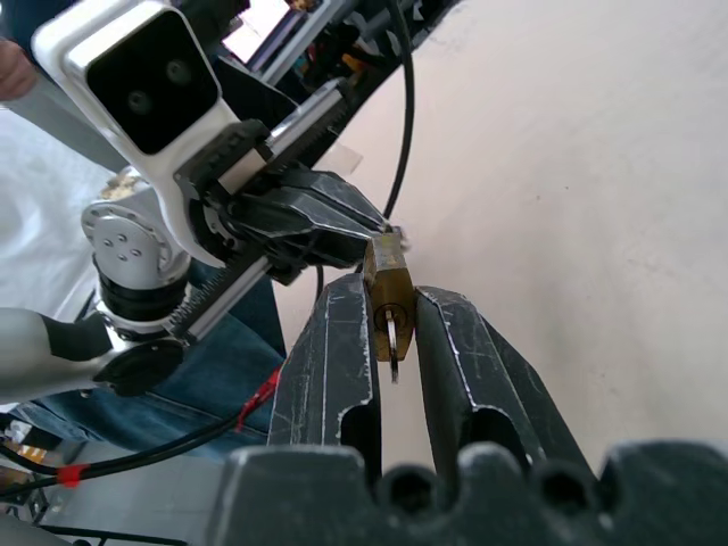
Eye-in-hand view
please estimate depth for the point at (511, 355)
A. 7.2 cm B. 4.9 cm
A
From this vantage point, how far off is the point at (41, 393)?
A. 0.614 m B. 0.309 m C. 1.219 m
B
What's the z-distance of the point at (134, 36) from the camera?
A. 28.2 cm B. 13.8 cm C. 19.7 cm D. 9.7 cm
B
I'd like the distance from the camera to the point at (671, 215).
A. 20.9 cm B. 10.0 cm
A
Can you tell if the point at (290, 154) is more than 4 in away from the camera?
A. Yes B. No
A
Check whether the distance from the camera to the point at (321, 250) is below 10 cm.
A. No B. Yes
A
